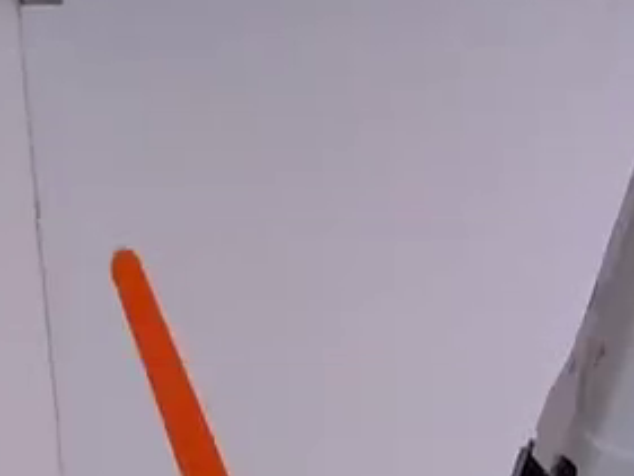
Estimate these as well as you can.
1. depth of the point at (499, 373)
32.3in
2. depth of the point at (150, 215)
32.2in
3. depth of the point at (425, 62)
31.0in
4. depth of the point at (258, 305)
32.4in
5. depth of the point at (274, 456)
33.2in
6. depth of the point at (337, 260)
32.1in
